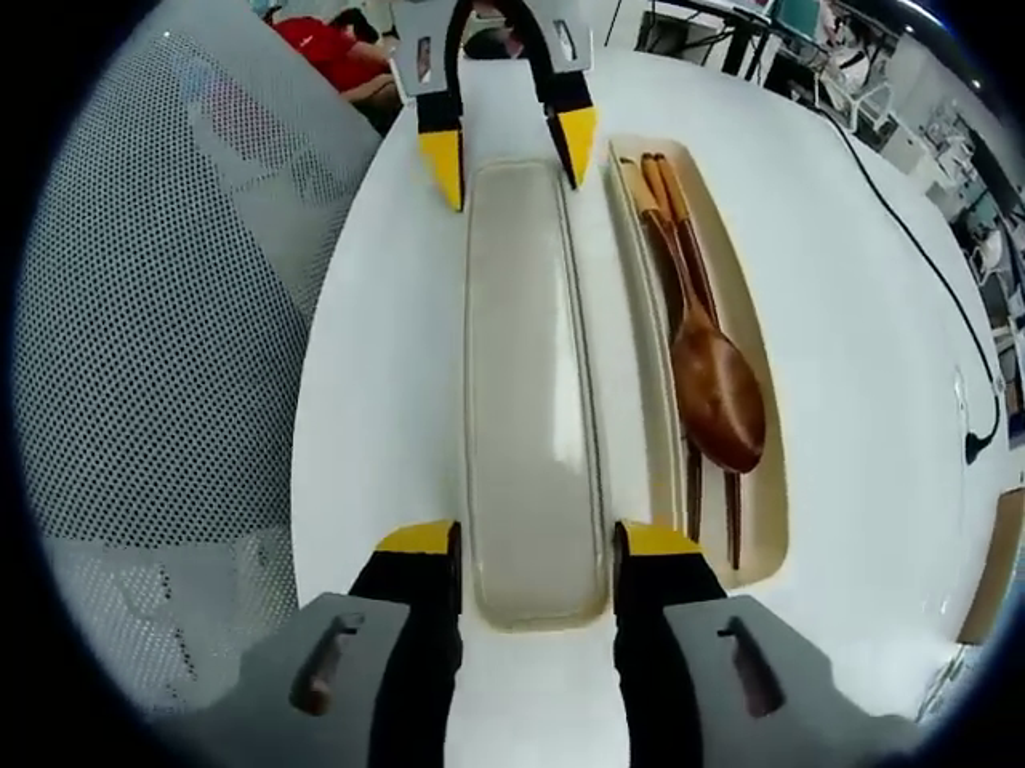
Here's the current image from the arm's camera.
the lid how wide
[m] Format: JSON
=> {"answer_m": 0.050}
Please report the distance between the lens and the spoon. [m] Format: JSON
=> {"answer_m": 0.113}
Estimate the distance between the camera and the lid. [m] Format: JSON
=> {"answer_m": 0.134}
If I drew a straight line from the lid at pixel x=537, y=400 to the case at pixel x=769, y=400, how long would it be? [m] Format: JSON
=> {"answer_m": 0.097}
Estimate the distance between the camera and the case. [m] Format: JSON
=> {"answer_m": 0.113}
